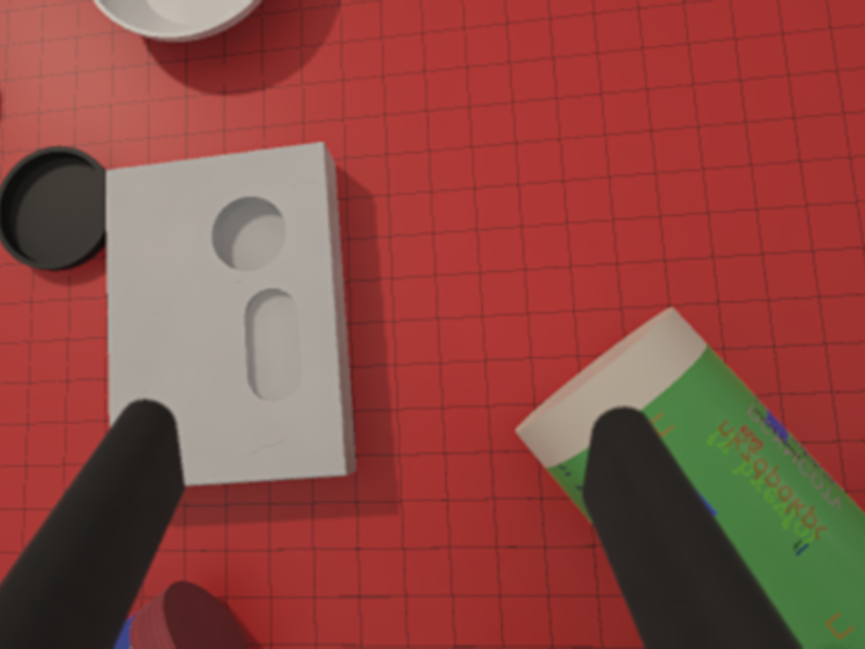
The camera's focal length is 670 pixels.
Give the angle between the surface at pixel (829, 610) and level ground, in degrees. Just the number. 1
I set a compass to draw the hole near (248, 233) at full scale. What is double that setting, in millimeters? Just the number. 30
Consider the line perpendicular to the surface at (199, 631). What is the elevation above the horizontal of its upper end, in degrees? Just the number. 0
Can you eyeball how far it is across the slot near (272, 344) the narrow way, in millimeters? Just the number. 21
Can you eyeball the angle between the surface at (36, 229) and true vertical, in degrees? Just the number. 90
